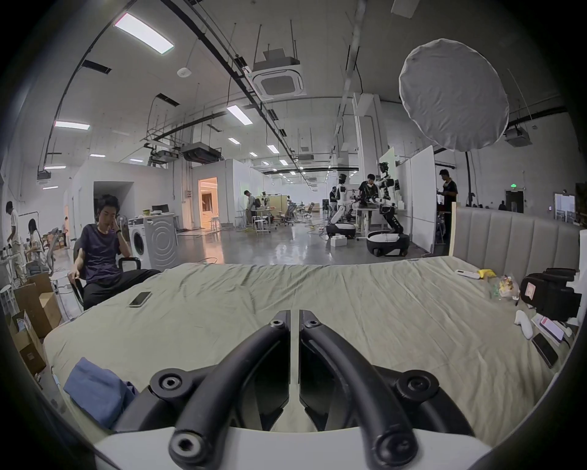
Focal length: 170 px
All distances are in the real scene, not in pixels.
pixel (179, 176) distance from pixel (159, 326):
7.83 meters
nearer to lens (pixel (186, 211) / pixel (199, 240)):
pixel (199, 240)
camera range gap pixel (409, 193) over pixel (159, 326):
2.62 meters
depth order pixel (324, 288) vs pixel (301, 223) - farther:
pixel (301, 223)
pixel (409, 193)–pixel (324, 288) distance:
3.43 meters
